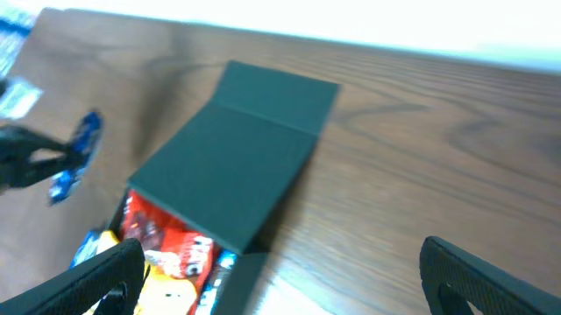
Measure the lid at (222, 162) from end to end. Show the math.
True size ≈ 25.3 cm
Opposite edges: (183, 220), (284, 72)
Size in pixels = √((284 − 183)² + (220 − 72)²) = 179 px
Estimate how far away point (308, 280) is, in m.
0.342
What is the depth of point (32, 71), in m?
0.721
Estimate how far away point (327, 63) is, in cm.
40.8
